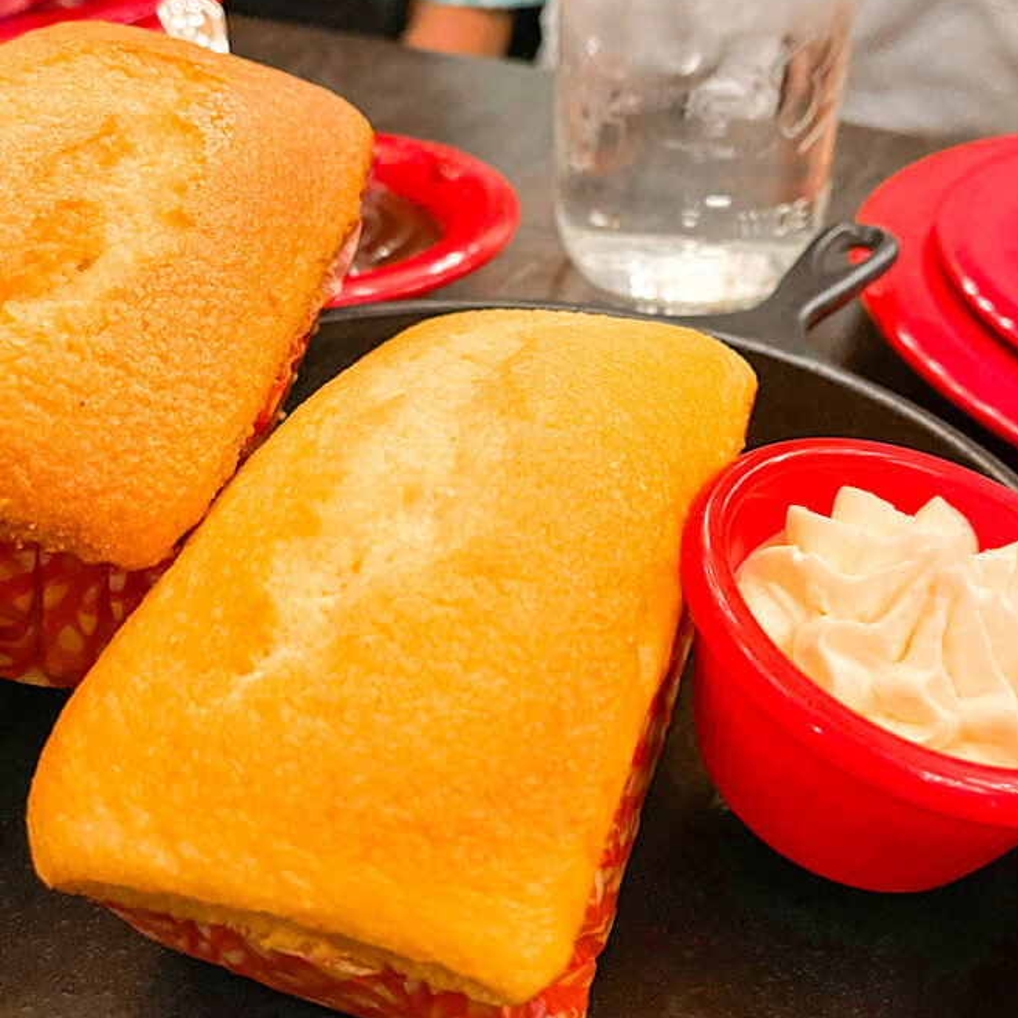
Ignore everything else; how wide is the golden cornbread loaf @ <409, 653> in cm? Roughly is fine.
7
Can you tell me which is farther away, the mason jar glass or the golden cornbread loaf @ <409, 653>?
mason jar glass
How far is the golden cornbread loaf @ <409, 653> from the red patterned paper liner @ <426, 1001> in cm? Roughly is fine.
5
